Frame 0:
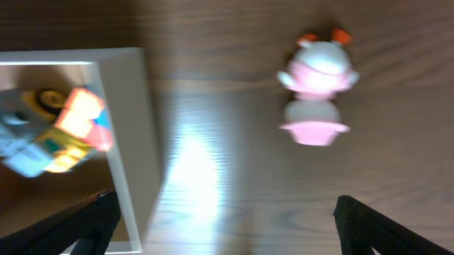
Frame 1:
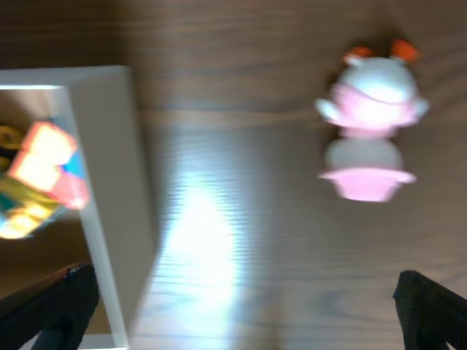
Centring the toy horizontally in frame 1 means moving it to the left.
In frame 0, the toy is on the right.
